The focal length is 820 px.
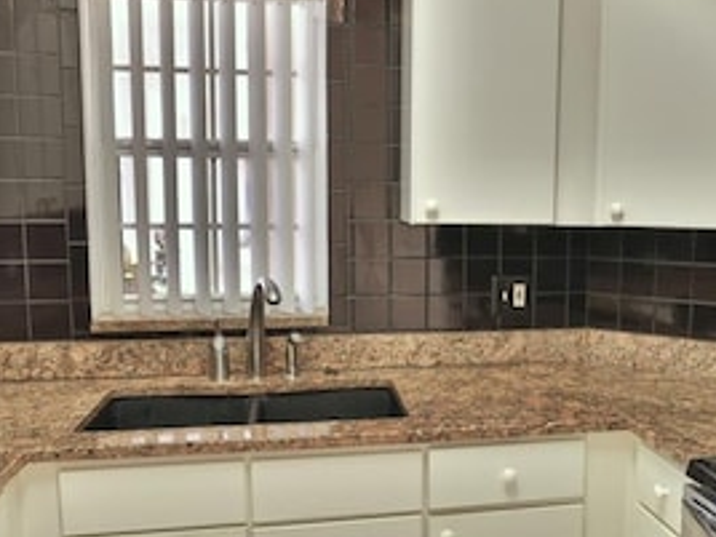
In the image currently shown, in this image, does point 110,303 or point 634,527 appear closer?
point 634,527

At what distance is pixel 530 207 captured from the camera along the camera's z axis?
7.08 feet

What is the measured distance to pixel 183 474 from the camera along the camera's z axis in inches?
72.3

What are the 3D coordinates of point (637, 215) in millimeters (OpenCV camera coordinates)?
(746, -142, 2095)

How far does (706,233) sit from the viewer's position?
227 cm

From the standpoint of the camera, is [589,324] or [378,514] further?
[589,324]

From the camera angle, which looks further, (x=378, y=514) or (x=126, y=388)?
(x=126, y=388)

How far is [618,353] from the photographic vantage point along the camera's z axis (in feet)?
7.96

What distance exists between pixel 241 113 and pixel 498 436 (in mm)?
1198

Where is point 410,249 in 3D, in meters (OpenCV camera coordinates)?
(0.17, -0.05, 2.48)

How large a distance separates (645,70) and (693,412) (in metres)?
0.89

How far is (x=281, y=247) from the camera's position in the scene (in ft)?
8.17

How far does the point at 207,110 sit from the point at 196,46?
18 centimetres

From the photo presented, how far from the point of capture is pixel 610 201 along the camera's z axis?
2124mm

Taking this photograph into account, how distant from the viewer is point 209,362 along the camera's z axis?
7.95ft

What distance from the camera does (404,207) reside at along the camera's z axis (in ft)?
7.81

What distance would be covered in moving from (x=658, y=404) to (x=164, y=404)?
4.29ft

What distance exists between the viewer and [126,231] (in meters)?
2.46

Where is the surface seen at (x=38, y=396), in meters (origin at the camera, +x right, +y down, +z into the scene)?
(-0.80, 0.33, 2.24)

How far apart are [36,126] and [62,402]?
2.51ft

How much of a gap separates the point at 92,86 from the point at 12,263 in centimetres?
53
